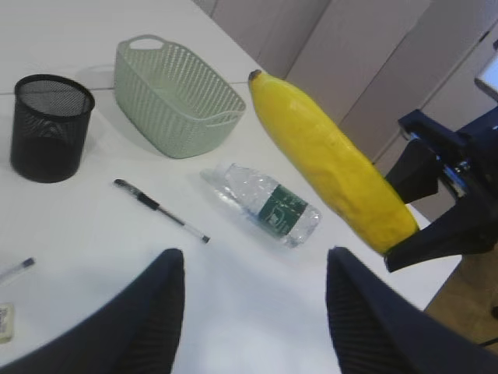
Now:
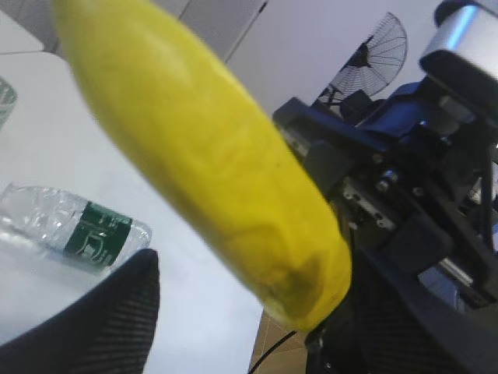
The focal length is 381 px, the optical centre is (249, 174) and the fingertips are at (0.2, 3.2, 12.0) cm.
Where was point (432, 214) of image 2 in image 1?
[492, 193]
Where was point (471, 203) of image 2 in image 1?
out of view
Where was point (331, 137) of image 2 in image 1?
[433, 135]
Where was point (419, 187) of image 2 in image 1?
[488, 174]
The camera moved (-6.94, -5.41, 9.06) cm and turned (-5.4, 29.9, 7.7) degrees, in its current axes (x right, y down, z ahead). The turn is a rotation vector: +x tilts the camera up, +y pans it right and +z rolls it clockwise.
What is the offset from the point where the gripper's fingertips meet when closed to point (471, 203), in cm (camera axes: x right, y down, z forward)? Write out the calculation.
In image 1: out of view, so can't triangulate
Depth ≈ 22.0 cm
Right of the camera ≈ 12.6 cm
Down from the camera ≈ 1.7 cm
From the fingertips = (right, down, depth) - fingertips = (12.6, 1.7, 22.0) - (0.2, 3.2, 12.0) = (12.4, -1.5, 10.0) cm
Between the fingers? no
